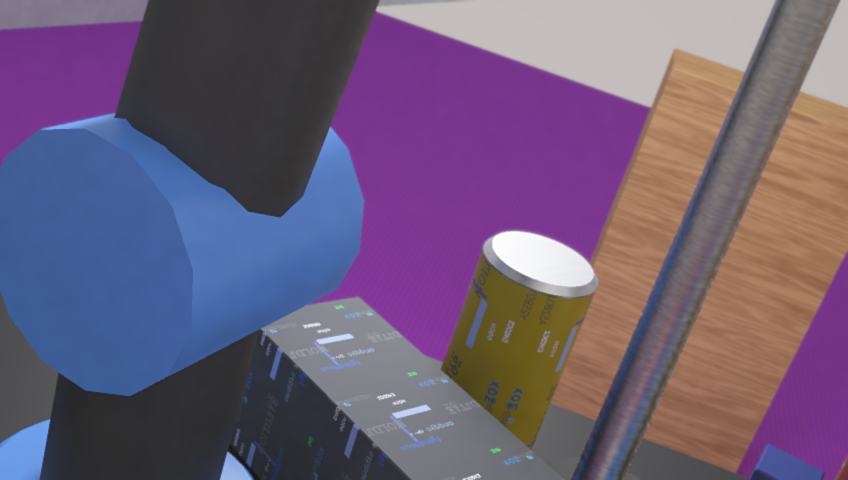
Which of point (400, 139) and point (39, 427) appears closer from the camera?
point (39, 427)

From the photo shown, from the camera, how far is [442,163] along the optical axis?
11.880 ft

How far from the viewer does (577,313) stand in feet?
2.01

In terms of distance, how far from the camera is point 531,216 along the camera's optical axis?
344.3 cm

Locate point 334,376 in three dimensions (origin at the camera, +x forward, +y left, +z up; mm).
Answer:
(554, 43, -66)

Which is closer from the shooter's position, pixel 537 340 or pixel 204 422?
pixel 204 422

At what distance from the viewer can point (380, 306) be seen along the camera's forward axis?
2.69m

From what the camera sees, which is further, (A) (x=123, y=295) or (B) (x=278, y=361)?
(B) (x=278, y=361)

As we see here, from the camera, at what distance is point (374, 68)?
429.1cm

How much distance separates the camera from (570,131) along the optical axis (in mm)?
4294

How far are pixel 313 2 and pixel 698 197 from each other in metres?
0.13

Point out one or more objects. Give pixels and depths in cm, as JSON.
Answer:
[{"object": "can", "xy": [519, 328], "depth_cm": 60.8}]

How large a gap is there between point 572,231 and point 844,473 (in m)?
2.79

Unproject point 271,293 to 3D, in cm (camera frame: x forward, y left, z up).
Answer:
(41.7, 5.6, -2.0)

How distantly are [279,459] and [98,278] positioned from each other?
204 millimetres

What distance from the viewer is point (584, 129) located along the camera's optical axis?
14.324 ft

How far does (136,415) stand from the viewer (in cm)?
43.4

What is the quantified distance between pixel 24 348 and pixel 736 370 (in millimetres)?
1942
